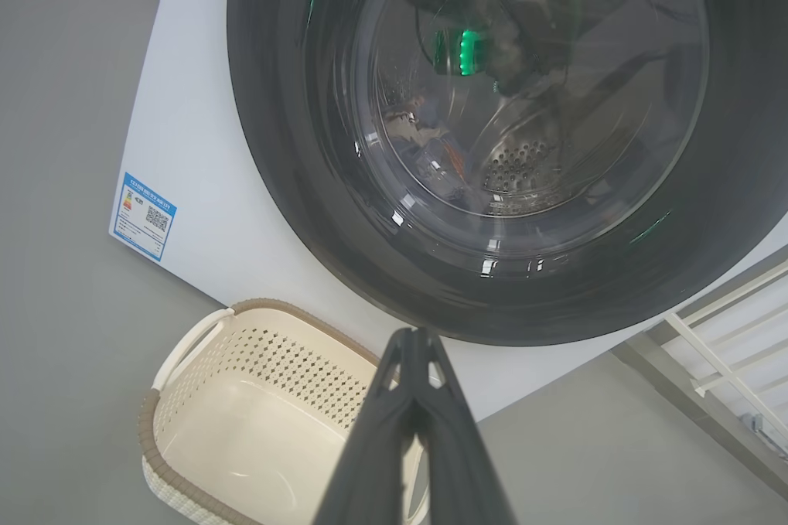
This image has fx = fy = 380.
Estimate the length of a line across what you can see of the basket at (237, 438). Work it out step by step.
Actual size ≈ 24.0 cm
Edges: (202, 524), (293, 306)
Apparent size = sqrt((293 - 202)^2 + (524 - 306)^2) = 236 px
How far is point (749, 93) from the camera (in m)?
0.276
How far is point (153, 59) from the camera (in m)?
0.346
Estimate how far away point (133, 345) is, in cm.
45.3
